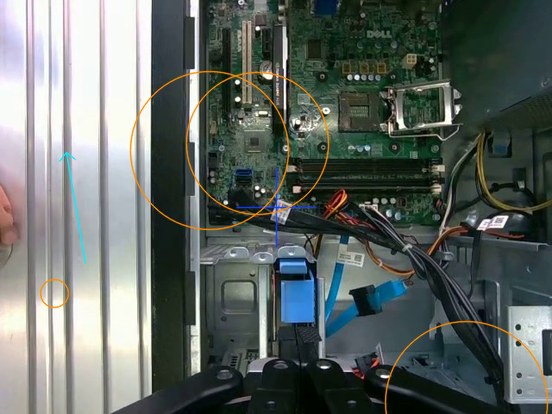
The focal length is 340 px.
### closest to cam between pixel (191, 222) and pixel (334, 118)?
pixel (191, 222)

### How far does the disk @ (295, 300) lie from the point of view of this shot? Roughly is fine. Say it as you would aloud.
two hundred fourteen millimetres

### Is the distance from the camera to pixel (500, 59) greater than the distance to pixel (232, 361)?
no

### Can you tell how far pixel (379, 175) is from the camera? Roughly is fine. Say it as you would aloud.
three hundred forty-nine millimetres

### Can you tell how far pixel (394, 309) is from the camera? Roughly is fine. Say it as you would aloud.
three hundred seventy millimetres

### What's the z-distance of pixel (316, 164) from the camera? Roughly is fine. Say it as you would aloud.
three hundred forty-seven millimetres

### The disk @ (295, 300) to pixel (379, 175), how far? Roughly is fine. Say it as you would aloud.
one hundred eighty-nine millimetres

